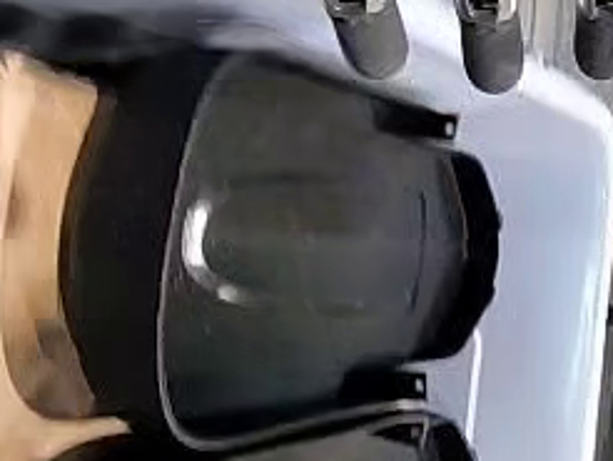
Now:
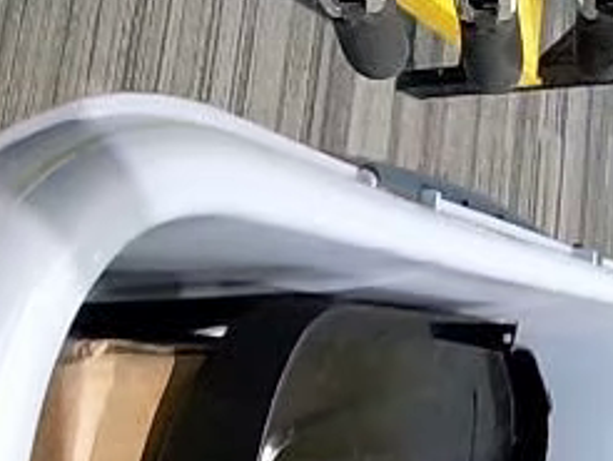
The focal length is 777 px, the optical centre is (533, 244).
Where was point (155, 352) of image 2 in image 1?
[77, 81]
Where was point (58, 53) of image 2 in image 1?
out of view
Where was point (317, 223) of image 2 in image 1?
out of view
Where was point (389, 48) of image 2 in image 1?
on the gripper
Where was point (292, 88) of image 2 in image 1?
out of view
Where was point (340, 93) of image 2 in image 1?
out of view
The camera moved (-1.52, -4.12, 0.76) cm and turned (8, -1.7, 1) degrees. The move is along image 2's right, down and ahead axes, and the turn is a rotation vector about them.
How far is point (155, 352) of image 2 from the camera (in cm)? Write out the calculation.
Match in image 1: (77, 81)
Lens distortion: small
With the camera's turn undone = (77, 81) rotated by (-8, 1.7, -1) degrees = (114, 201)
Shift in y = 201 - 352 = -151 px
Pixels from centre = 201 - 244 = -43 px
Depth = (focal length × move down - pixels from centre × move ahead) / shift = (777 × (-4.12) - (-43) × 0.76) / (-151) = (-3201.24 - (-32.68)) / (-151) = -3168.56 / (-151) = 21.0 cm
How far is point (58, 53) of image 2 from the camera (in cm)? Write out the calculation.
Match in image 1: out of view, so can't triangulate
Estimated depth ≈ 54.7 cm
